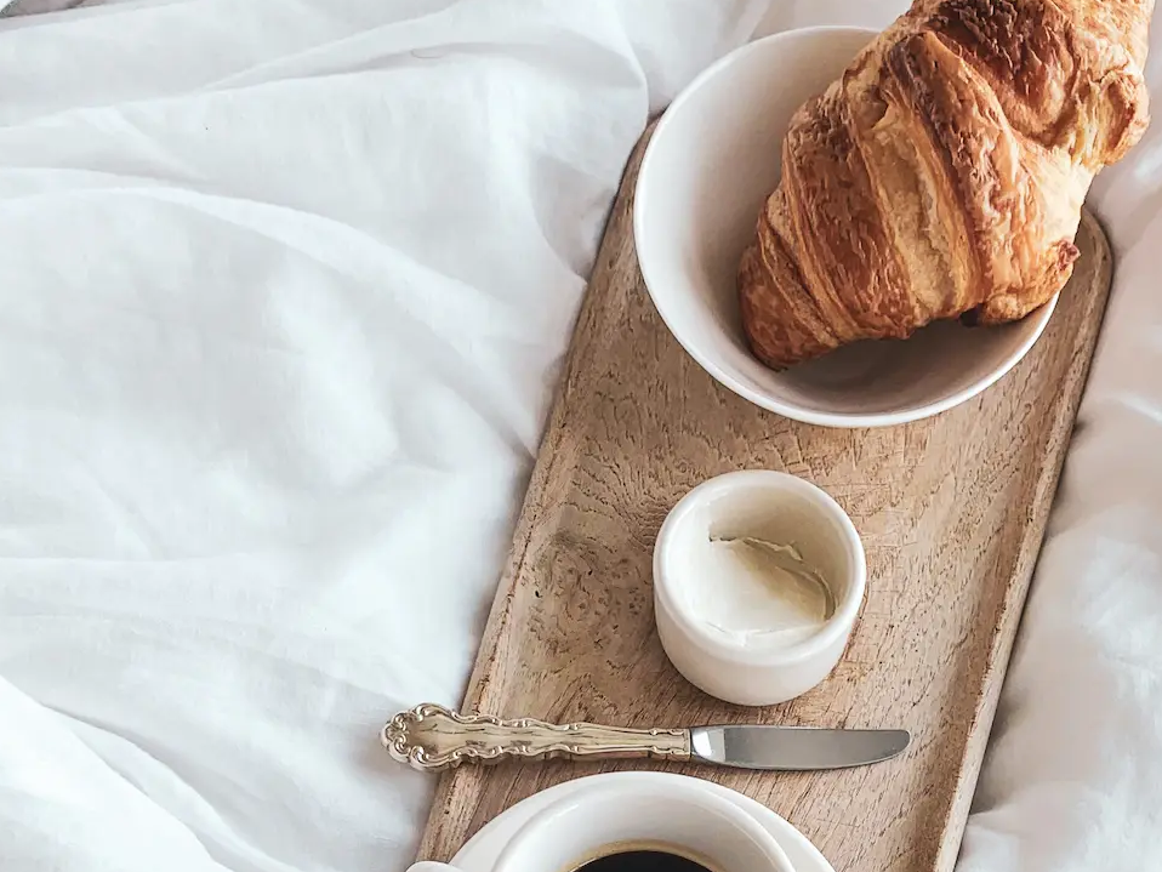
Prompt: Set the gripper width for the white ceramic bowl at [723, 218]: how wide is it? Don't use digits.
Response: Thirteen centimetres.

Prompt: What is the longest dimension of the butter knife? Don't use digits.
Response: Seventeen centimetres.

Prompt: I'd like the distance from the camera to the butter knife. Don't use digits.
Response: Eighty centimetres.

